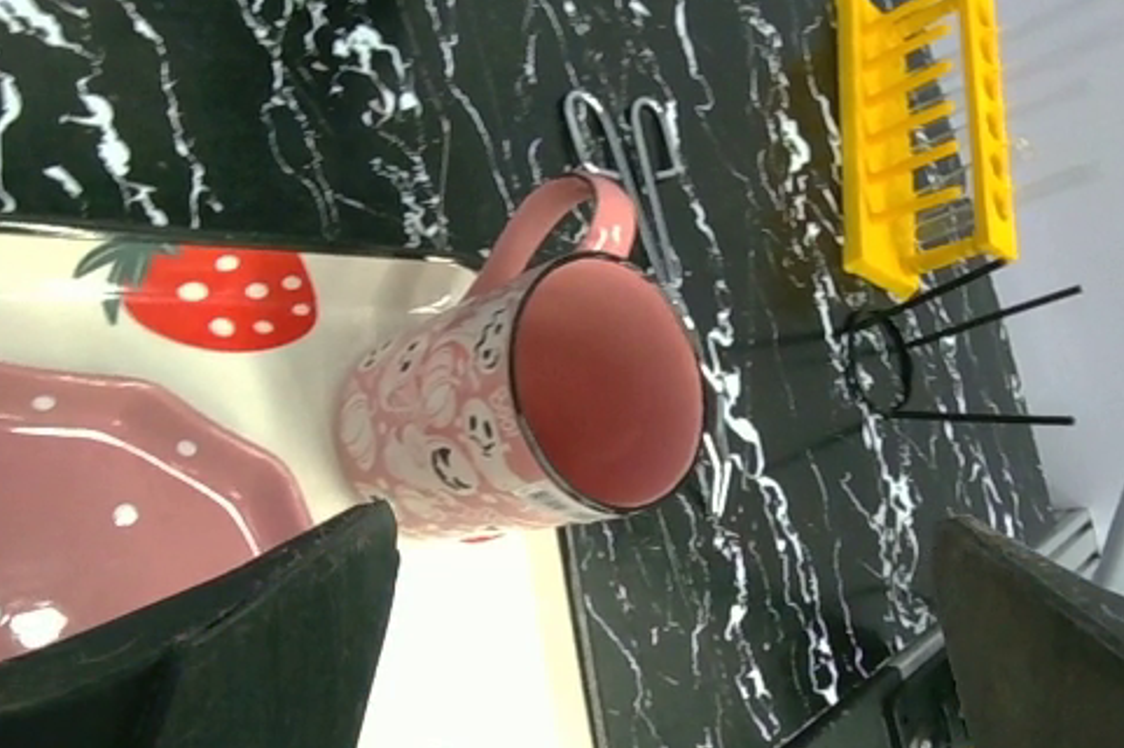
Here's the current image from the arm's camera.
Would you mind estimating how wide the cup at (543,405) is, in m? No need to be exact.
Roughly 0.09 m
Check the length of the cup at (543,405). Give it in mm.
Roughly 132 mm
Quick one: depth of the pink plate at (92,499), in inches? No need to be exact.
Roughly 11 in
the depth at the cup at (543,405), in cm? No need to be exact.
Roughly 38 cm
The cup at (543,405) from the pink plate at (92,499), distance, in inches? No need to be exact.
Roughly 6 in
